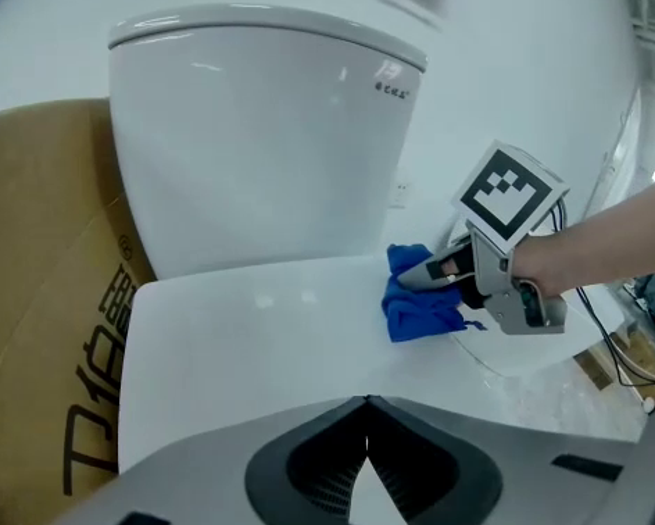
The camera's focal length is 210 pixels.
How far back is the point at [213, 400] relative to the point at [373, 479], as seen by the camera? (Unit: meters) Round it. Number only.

0.03

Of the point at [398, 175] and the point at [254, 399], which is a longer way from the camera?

point at [398, 175]

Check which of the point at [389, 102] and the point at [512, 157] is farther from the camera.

point at [389, 102]

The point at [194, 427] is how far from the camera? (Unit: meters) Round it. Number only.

0.13

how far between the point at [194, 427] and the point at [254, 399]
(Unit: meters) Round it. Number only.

0.06

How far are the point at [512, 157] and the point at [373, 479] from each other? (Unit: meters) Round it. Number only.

0.28

